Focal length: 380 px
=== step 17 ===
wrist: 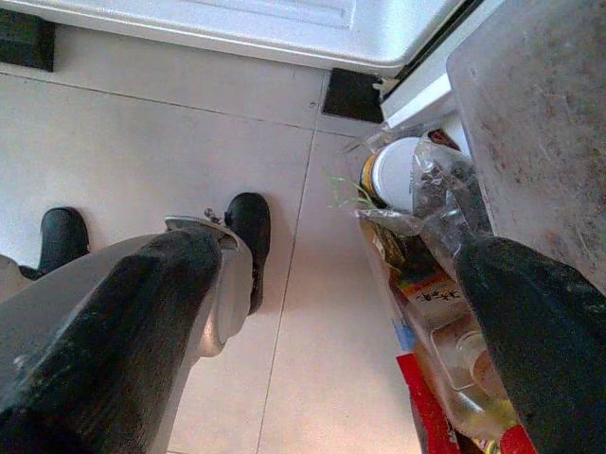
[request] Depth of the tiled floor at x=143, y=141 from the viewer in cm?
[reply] 61.1
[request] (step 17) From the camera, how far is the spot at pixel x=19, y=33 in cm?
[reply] 53.6
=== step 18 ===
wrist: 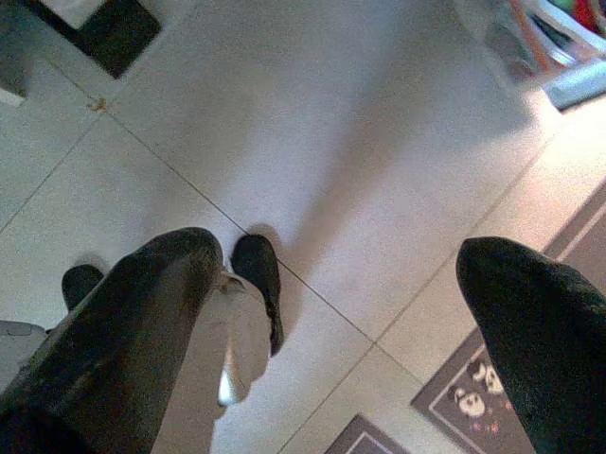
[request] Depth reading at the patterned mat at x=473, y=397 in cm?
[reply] 65.0
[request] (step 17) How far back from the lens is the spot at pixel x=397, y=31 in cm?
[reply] 41.5
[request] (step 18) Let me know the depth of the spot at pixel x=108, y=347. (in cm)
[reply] 5.7
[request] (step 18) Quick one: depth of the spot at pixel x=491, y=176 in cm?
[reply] 62.5
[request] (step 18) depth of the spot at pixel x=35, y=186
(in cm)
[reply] 61.8
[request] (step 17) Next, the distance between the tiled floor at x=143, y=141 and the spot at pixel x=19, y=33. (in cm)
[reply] 20.7
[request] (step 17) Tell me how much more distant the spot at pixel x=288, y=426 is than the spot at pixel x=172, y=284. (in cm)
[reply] 60.2
